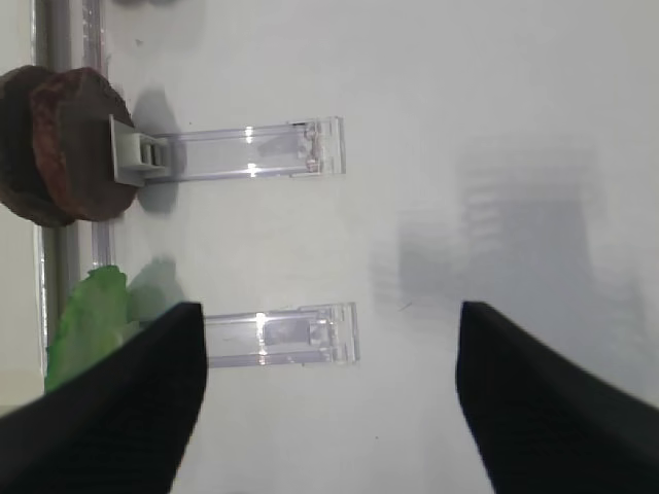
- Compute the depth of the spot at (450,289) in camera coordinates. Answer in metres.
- 0.328 metres.
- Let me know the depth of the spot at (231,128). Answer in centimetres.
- 34.4 centimetres.
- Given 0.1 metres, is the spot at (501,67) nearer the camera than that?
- Nope.
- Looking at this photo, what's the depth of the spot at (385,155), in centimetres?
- 33.3 centimetres.
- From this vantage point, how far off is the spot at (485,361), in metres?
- 0.103 metres.
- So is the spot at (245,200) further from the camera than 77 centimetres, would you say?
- Nope.
